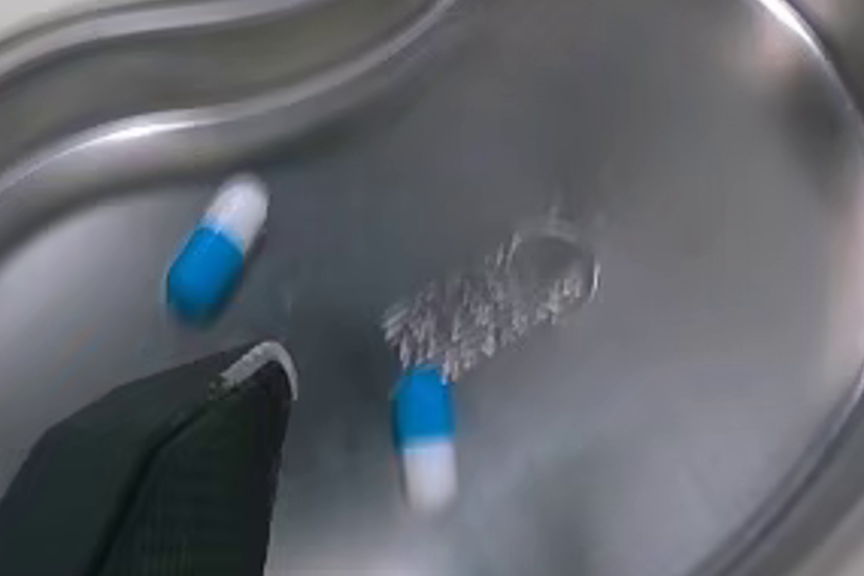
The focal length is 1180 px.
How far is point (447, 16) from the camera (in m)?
0.191
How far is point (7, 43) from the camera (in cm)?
14.5
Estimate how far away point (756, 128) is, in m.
0.203
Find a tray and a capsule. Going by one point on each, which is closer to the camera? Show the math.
Tray: at (626, 77), depth ≈ 19.9 cm
Capsule: at (207, 271), depth ≈ 16.6 cm
Depths: 16.6 < 19.9
Closer to the camera: capsule
